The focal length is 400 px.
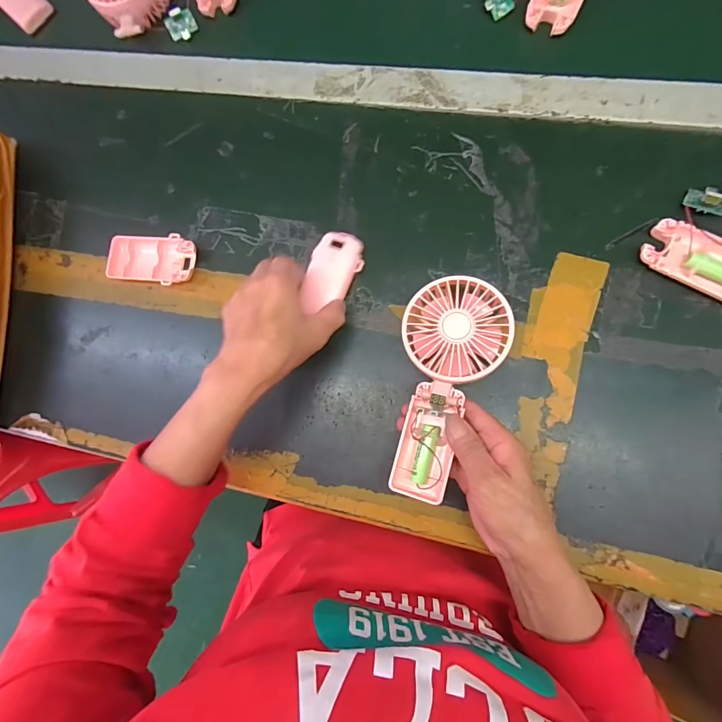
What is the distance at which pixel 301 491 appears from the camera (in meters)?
0.365

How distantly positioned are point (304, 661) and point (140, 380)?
29.9cm

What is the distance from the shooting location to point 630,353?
0.338 m

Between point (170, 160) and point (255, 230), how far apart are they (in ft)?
0.420

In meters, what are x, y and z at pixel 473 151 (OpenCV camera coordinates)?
(0.108, -0.201, 0.380)

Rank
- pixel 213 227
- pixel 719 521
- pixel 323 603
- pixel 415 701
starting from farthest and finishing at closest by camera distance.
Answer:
pixel 213 227 → pixel 719 521 → pixel 323 603 → pixel 415 701

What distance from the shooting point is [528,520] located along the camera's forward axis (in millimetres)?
272

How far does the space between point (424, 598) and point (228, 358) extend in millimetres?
242

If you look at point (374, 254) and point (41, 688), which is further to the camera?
point (374, 254)

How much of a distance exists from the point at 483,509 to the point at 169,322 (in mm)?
339

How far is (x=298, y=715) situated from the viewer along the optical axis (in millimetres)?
188

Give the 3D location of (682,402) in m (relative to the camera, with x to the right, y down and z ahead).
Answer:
(0.267, 0.035, 0.327)

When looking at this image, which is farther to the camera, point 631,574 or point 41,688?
point 631,574

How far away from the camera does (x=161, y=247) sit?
1.331 ft

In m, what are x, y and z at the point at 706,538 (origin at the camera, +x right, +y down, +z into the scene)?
(0.275, 0.141, 0.314)

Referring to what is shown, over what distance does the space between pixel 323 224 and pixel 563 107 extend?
0.809 feet

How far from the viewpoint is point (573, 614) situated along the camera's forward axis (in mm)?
269

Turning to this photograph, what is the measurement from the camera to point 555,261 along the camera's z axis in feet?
1.178

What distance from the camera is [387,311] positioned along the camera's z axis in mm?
376

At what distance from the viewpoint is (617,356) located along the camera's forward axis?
1.114 feet

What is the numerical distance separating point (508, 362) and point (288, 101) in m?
0.345

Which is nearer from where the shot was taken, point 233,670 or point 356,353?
point 233,670

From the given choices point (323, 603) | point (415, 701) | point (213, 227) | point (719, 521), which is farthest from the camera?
point (213, 227)
